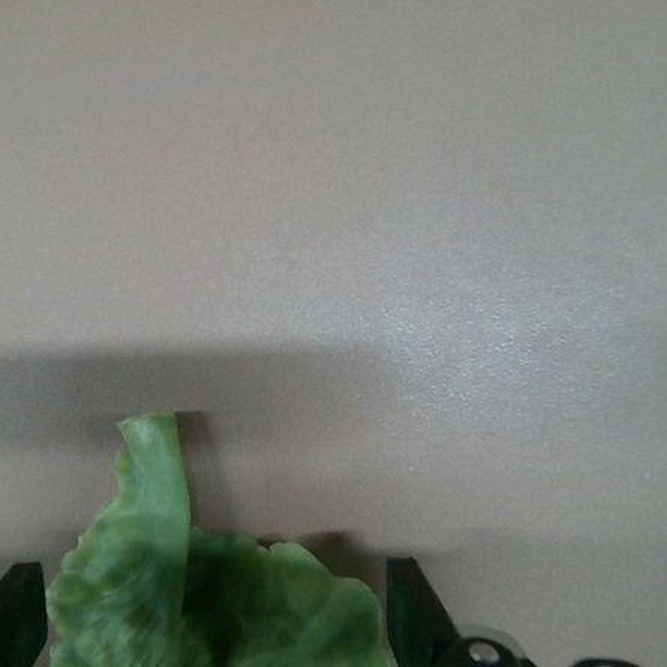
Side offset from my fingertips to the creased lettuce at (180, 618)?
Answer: 1.1 centimetres left.
